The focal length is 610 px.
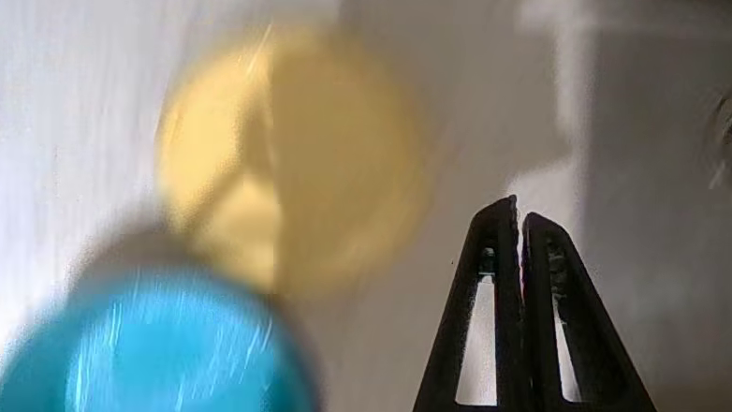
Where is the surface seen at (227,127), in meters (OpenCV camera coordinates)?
(-0.049, -0.029, 0.239)

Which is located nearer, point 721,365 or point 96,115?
point 96,115

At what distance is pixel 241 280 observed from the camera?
24.6cm

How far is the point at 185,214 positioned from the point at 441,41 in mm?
140

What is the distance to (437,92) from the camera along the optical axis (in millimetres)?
291

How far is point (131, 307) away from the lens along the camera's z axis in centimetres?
26.4

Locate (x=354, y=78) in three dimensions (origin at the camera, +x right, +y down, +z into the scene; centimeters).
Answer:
(-0.3, -4.9, 24.2)

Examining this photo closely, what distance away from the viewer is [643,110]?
1.695 feet

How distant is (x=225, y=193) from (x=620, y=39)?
0.41 m

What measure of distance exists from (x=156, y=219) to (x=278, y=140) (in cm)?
8.3

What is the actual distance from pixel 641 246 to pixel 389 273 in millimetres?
331

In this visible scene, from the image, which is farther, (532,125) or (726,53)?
(726,53)

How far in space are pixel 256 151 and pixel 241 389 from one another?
0.11 metres

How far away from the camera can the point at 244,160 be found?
9.39 inches

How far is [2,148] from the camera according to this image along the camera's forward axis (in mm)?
287

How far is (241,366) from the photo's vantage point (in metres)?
0.28

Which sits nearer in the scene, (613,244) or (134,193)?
(134,193)

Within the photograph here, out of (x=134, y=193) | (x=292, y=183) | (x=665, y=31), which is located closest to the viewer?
(x=292, y=183)

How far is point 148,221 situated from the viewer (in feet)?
0.94

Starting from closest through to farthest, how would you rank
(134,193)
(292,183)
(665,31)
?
(292,183) < (134,193) < (665,31)

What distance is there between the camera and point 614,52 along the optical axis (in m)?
0.52

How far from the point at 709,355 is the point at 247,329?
1.476ft

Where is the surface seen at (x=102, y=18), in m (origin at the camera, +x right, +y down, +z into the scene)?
(-0.111, -0.080, 0.288)
